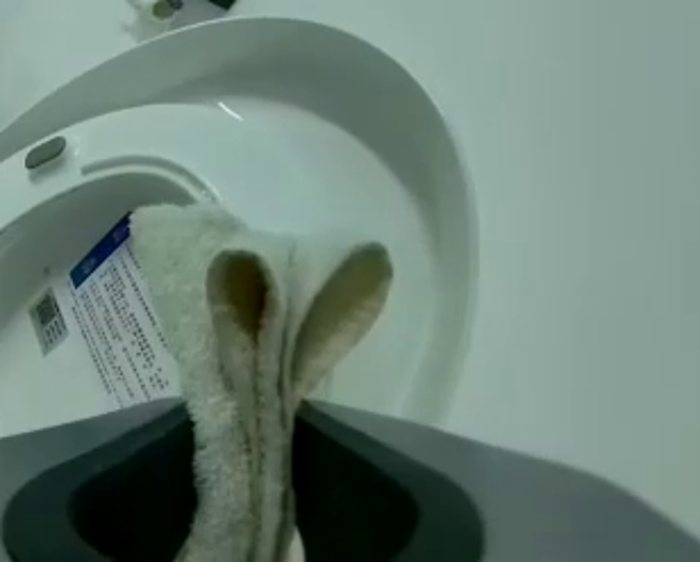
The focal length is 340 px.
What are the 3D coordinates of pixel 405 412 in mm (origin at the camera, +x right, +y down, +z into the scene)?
(27, 60, 160)

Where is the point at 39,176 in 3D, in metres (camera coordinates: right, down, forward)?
(-0.207, -0.068, 0.163)

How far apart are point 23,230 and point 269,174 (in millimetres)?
183

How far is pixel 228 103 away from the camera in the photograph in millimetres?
211

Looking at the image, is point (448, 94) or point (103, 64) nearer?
point (103, 64)

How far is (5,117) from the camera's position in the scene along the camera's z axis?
2.170ft

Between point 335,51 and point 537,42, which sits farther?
point 537,42

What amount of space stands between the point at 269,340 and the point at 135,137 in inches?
6.84

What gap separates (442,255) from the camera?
0.168 meters

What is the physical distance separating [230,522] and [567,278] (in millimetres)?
299

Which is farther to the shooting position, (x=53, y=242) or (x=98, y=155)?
(x=53, y=242)

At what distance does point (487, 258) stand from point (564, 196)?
8.4 cm

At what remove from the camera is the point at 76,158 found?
16.5cm

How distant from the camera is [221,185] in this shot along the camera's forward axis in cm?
16.4

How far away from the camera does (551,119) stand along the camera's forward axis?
0.918 ft

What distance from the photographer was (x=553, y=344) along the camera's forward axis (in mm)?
287

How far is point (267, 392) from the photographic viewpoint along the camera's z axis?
0.271 ft

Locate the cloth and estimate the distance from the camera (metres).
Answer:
(246, 340), 0.084 metres
